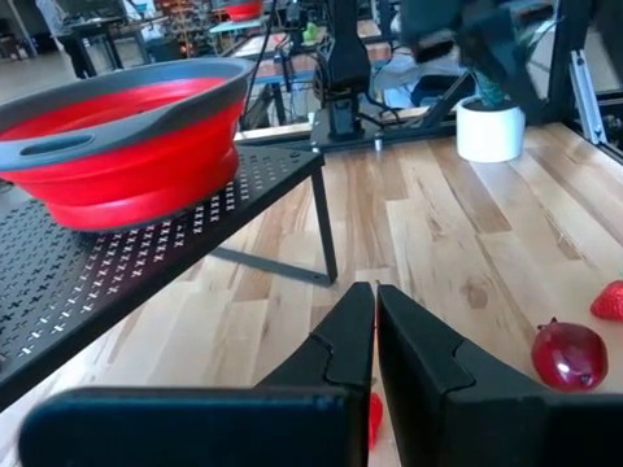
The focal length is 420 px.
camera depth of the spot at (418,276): 41.1 centimetres
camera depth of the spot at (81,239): 29.7 centimetres
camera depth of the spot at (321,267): 45.1 centimetres
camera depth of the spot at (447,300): 37.5 centimetres
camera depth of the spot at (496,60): 26.2 centimetres
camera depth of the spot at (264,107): 215.1 centimetres
